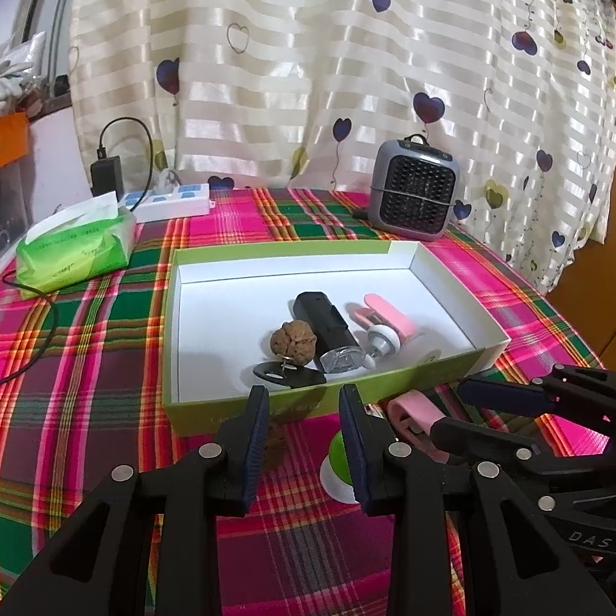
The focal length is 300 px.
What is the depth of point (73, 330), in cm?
18.9
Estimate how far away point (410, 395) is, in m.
0.163
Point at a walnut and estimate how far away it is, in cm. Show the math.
Location: (293, 341)
Edge pixels: (275, 331), (314, 349)
Size in the image = sqrt((314 - 275)^2 + (349 - 331)^2) = 43 px
Actual size: about 2.7 cm
Depth = focal length * actual size / size in the image = 300 * 2.7 / 43 = 18.8 cm
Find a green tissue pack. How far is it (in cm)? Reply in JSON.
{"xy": [88, 240], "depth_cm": 22.8}
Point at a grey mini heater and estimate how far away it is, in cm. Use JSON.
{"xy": [416, 177], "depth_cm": 33.2}
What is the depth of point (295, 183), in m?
0.493
